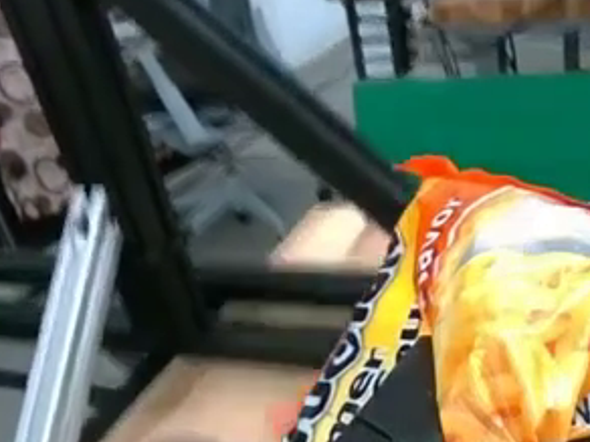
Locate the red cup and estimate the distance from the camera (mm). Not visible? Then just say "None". None
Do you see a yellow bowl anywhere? No.
